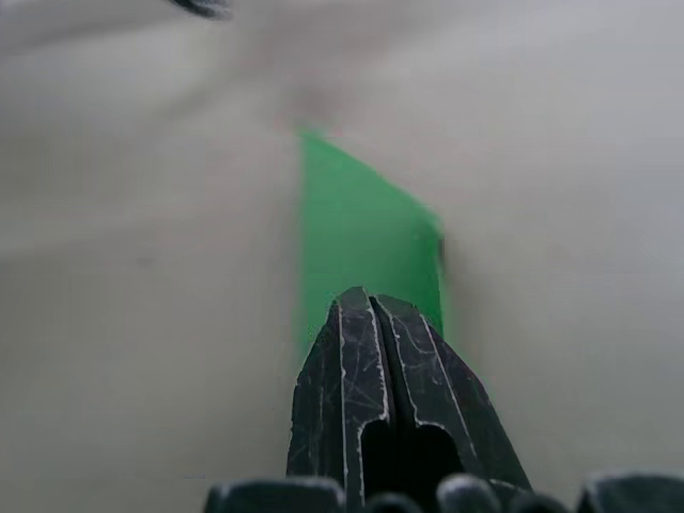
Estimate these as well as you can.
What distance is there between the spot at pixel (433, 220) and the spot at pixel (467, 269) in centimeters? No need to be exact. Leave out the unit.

2

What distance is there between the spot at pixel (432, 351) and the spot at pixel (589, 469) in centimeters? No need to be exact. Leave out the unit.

6

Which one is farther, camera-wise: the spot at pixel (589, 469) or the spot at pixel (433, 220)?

spot at pixel (433, 220)

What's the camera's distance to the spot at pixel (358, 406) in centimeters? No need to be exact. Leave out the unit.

6

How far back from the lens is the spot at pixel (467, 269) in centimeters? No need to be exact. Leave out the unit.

13

